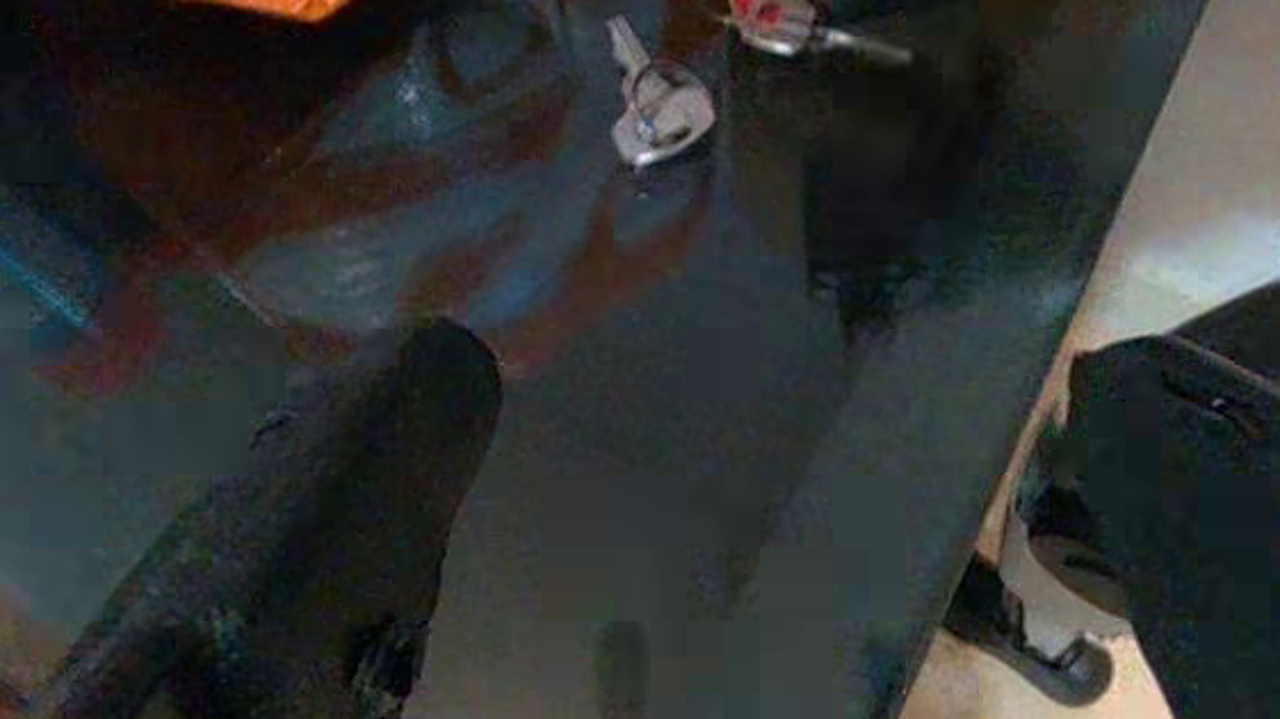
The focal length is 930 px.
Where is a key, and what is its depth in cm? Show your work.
Pixel: (669, 115)
Endpoints: (624, 92), (706, 89)
Size in pixels = sqrt((706 - 624)^2 + (92 - 89)^2) = 82 px
Real size ≈ 2.3 cm
Distance from the camera = focal length * real size / size in pixels = 930 * 2.3 / 82 = 26.1 cm
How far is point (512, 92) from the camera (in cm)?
27.0
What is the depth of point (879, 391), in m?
0.227
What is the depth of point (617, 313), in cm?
23.9
